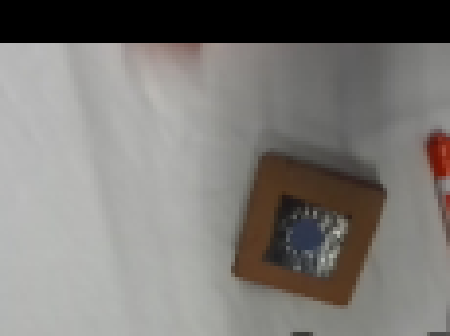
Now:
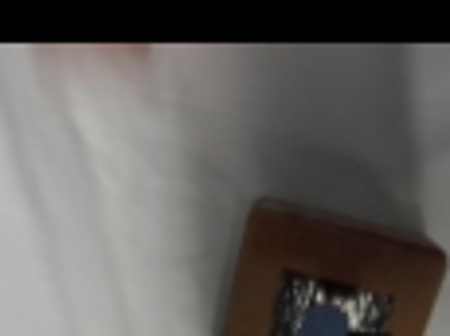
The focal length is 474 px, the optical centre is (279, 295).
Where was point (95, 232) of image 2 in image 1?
[156, 171]
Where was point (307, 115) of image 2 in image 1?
[300, 96]
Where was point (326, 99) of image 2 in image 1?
[313, 86]
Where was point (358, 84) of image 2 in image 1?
[334, 76]
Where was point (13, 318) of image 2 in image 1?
[97, 230]
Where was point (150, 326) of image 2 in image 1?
[190, 238]
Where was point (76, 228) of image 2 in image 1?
[143, 168]
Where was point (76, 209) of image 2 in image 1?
[144, 154]
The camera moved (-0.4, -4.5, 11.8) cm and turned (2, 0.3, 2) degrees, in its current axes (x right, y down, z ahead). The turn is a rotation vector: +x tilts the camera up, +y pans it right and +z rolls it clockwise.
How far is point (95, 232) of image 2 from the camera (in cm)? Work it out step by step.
In image 1: (156, 171)
Lens distortion: small
With the camera's turn undone = (156, 171) rotated by (-2, -0.3, -2) degrees = (150, 193)
Parallax in x = 150 - 95 = 55 px
Pixels from centre = 150 - 279 = -129 px
Depth = (focal length * move right - pixels from centre * move ahead) / parallax = (474 * (-0.4) - (-129) * 11.8) / 55 = (-189.6 - (-1522.2)) / 55 = 1332.6 / 55 = 24.2 cm
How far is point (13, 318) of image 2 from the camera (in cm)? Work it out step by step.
In image 1: (97, 230)
Lens distortion: small
With the camera's turn undone = (97, 230) rotated by (-2, -0.3, -2) degrees = (93, 253)
Parallax in x = 93 - 13 = 80 px
Pixels from centre = 93 - 279 = -186 px
Depth = (focal length * move right - pixels from centre * move ahead) / parallax = (474 * (-0.4) - (-186) * 11.8) / 80 = (-189.6 - (-2194.8)) / 80 = 2005.2 / 80 = 25.1 cm
